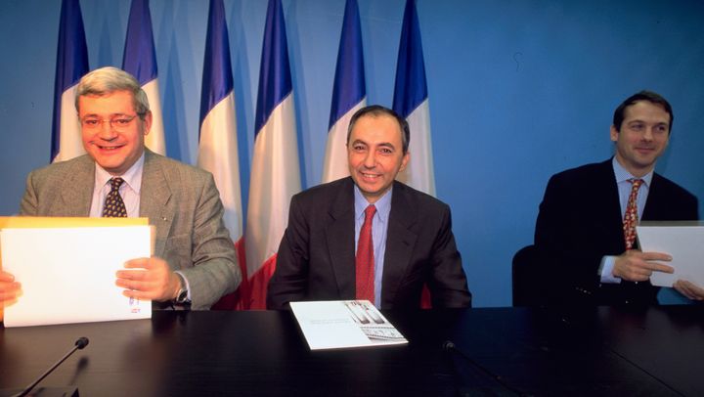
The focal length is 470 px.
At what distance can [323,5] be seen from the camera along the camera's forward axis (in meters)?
3.27

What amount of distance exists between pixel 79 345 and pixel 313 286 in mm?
1064

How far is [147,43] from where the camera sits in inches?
112

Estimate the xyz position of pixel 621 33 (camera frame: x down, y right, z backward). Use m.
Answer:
(-1.23, 2.01, -3.49)

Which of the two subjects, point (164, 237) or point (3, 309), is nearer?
point (3, 309)

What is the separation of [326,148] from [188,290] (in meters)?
1.65

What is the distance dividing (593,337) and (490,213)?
2.22 m

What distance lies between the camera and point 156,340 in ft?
4.04

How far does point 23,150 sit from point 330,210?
2.32 meters

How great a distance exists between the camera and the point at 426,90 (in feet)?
10.2

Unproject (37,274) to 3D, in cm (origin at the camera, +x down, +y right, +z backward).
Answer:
(21, -85, -127)

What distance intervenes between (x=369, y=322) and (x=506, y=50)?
2733 mm

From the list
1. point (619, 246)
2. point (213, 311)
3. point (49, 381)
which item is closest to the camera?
point (49, 381)

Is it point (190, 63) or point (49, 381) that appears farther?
point (190, 63)

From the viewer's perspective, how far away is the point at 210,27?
293cm

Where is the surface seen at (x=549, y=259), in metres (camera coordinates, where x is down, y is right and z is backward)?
(0.30, 0.98, -2.31)

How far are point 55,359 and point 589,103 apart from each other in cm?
363

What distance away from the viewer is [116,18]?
10.2 ft

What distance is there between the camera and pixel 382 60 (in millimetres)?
3340

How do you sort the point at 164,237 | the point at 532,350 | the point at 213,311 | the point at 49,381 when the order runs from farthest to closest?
1. the point at 164,237
2. the point at 213,311
3. the point at 532,350
4. the point at 49,381

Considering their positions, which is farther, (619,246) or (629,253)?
(619,246)

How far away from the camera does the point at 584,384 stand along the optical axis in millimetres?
1045

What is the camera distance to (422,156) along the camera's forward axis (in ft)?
10.2
